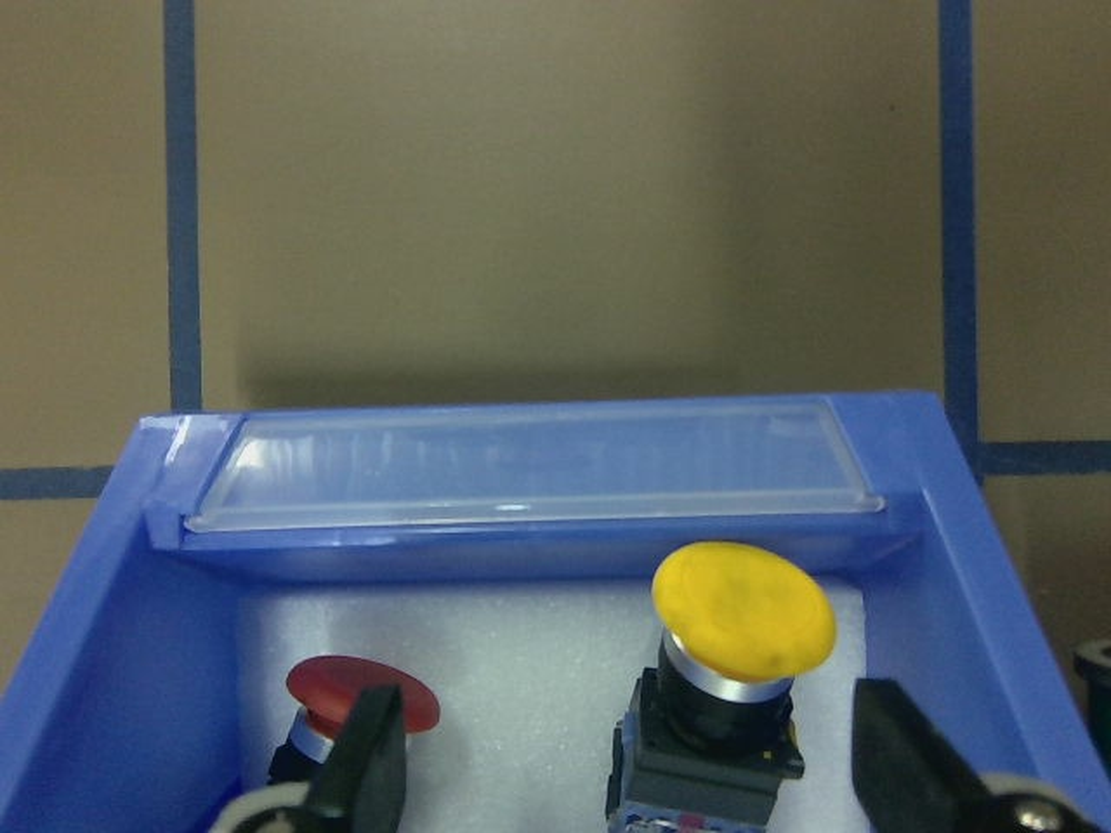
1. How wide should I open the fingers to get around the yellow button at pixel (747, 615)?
3.8 centimeters
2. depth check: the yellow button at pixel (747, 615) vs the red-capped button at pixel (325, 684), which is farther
the red-capped button
